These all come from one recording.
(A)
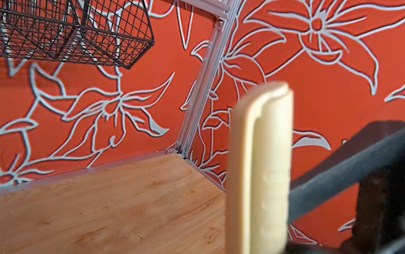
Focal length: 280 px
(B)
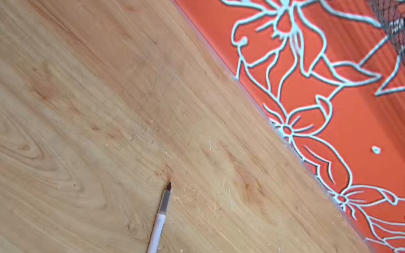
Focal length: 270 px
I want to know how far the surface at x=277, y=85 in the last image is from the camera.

55.3 centimeters

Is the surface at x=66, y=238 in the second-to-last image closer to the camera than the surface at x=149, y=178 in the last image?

no

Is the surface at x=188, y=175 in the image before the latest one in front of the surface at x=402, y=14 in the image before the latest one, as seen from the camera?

no

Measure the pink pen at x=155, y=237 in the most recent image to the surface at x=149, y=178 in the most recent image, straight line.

7.3 centimeters

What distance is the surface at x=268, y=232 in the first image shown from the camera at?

6.2 centimeters

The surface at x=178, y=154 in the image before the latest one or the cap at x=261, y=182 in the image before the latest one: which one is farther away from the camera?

the surface at x=178, y=154 in the image before the latest one

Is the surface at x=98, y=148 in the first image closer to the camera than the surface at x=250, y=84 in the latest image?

no

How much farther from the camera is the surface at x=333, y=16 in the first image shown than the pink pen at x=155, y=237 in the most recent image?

30.2 centimeters

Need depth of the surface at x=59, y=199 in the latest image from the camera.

29.2 centimeters

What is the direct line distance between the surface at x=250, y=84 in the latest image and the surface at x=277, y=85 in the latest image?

5.5 centimeters

